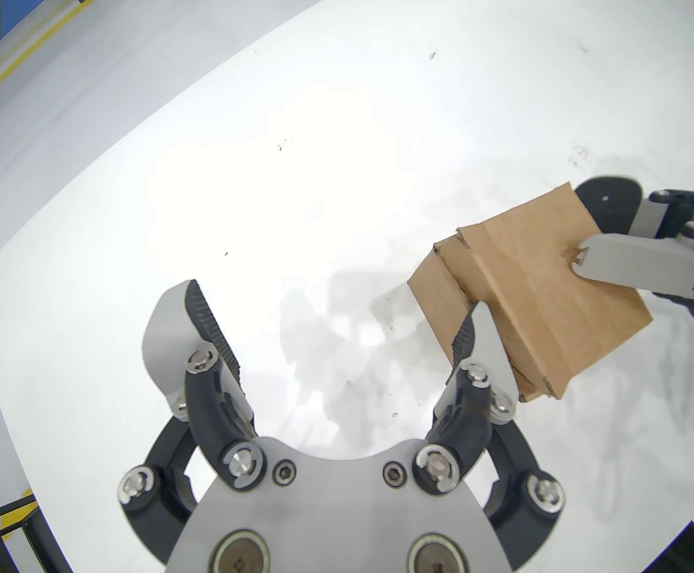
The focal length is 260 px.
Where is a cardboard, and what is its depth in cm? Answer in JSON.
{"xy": [557, 321], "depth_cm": 11.4}
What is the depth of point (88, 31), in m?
1.311
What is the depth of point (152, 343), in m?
0.080
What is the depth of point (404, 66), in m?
0.246
